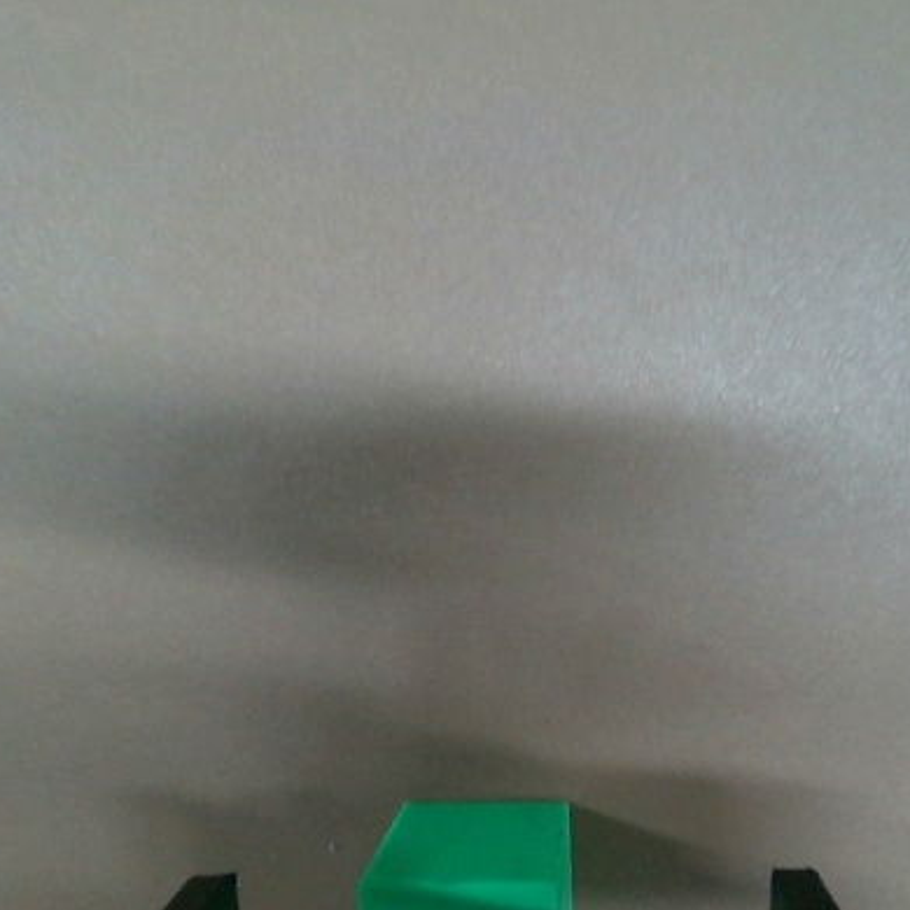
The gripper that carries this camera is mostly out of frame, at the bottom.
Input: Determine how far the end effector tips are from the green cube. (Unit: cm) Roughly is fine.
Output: 2 cm
